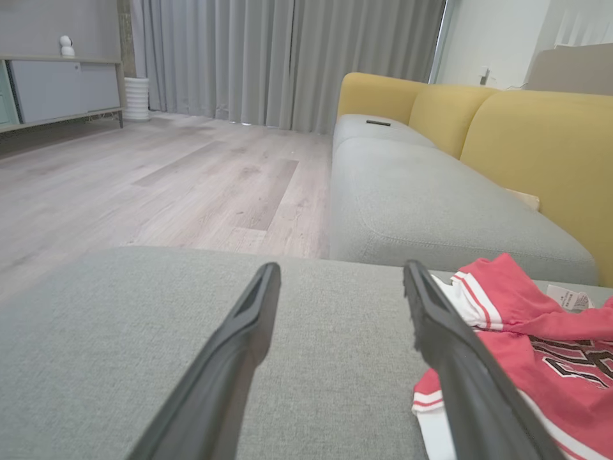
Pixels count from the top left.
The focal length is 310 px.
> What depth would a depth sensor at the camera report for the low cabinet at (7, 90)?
Its depth is about 1.691 m.
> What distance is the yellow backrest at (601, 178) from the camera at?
That's 0.675 m.
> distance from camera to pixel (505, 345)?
Estimated at 0.233 m.
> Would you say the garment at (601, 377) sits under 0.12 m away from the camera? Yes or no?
no
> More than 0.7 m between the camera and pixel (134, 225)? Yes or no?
yes
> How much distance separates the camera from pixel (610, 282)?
Around 0.609 m.
